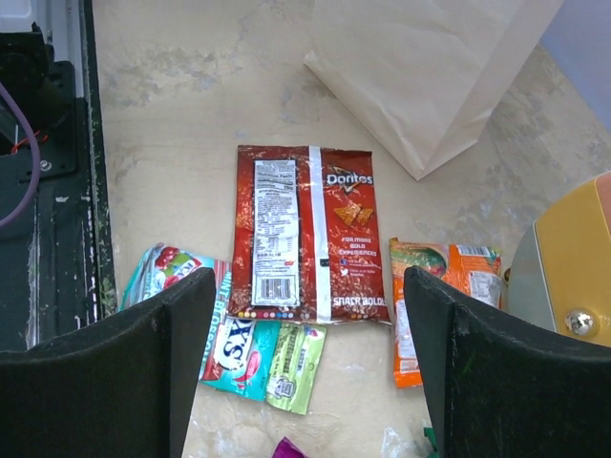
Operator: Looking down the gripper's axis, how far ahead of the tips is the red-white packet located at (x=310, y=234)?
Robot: 0.193 m
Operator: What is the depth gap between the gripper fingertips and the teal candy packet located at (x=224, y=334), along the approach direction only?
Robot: 0.078 m
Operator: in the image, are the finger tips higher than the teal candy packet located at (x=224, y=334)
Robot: yes
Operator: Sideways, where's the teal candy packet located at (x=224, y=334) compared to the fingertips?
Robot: left by 0.087 m
